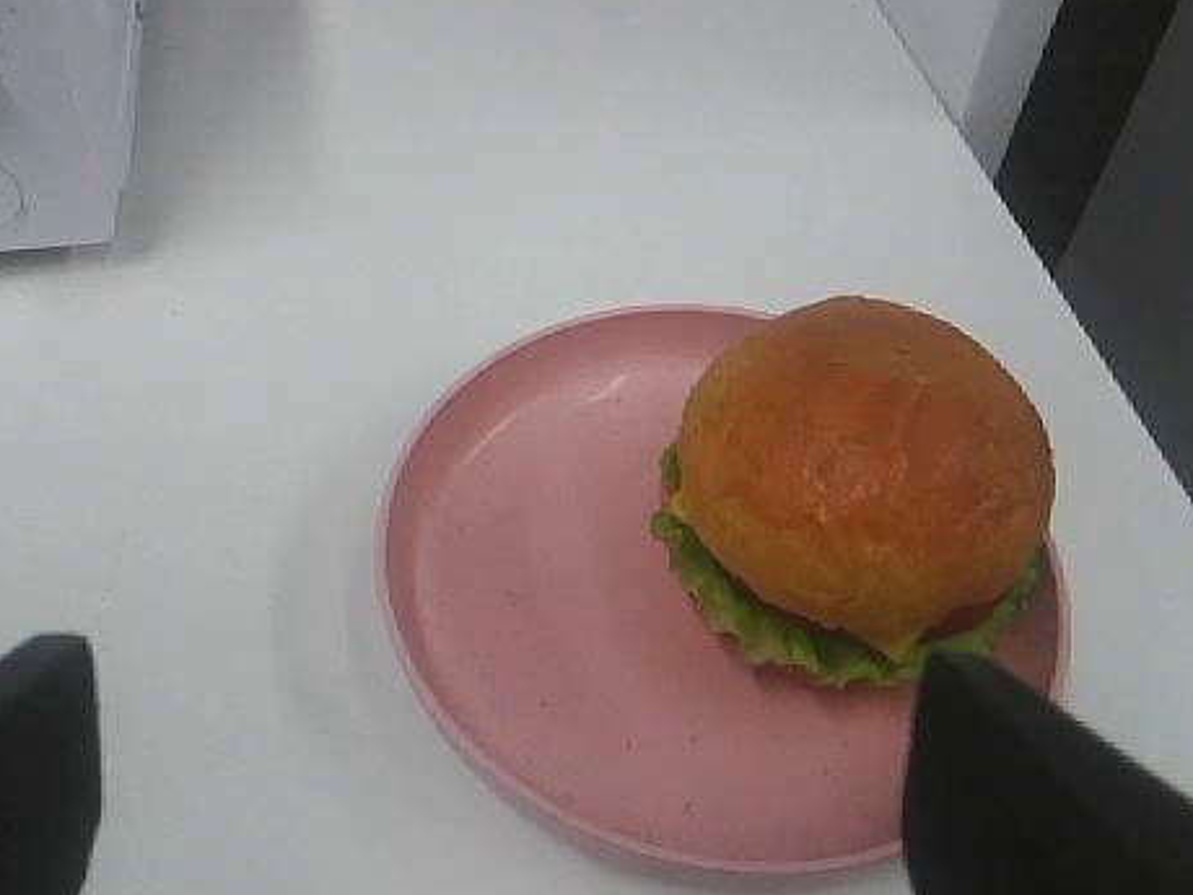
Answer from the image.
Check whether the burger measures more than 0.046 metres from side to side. Yes
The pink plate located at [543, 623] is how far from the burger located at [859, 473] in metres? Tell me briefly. About 0.114 metres.
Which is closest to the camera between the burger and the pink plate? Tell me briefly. Looks like the burger.
